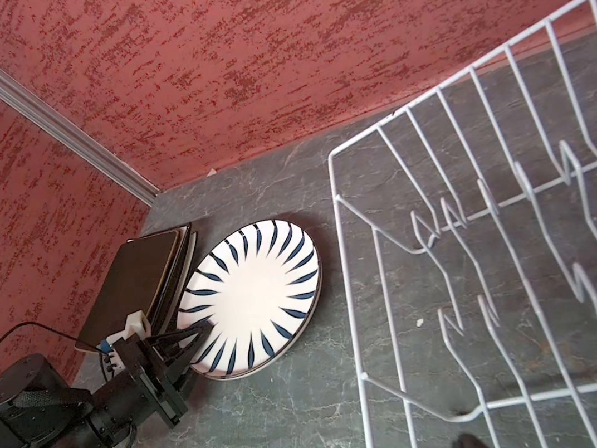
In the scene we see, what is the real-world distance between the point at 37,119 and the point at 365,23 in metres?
0.67

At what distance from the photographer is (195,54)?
0.55 m

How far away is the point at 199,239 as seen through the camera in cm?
65.6

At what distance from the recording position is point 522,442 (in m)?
0.26

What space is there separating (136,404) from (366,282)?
0.27m

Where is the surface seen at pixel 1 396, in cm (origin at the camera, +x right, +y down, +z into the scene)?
(-26.7, 14.5, 30.5)

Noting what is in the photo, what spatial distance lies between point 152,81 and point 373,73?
0.35m

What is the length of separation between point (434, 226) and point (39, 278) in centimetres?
73.0

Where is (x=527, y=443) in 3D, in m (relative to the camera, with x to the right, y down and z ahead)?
(0.152, 0.139, 0.263)

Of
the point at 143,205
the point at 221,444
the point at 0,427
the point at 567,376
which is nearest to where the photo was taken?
the point at 567,376

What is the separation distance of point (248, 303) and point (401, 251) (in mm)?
198

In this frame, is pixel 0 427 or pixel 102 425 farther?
pixel 102 425

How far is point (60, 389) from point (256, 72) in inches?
17.76

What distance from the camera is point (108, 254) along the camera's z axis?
82.1 cm

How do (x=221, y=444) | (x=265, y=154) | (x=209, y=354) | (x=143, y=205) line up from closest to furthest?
(x=221, y=444) < (x=209, y=354) < (x=265, y=154) < (x=143, y=205)

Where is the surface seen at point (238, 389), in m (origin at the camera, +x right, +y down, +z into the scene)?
(-0.073, 0.183, 0.430)

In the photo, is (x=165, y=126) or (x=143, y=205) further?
(x=143, y=205)

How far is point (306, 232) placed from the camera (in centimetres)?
49.8

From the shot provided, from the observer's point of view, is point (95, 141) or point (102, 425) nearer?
point (102, 425)

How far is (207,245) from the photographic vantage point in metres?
0.63

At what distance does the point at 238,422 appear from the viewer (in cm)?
40.5

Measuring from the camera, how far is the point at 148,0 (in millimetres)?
496

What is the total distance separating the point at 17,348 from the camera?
652 millimetres
